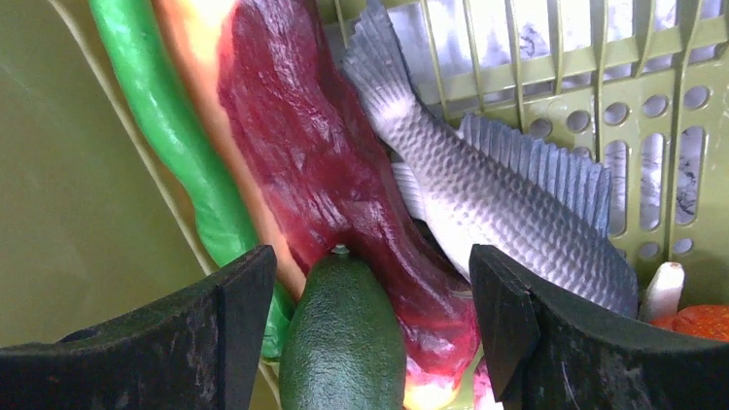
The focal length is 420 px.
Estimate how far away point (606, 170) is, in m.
0.169
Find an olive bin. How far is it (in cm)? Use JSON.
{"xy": [65, 187], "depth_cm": 12.9}
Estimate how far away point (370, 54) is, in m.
0.159
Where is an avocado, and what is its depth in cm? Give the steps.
Location: (342, 352)
Edges: (285, 337), (402, 337)
Apparent size = 402 − 285 = 117 px
Actual size ≈ 4.9 cm
Distance = focal length × actual size / apparent size = 420 × 4.9 / 117 = 17.6 cm
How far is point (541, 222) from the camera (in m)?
0.171
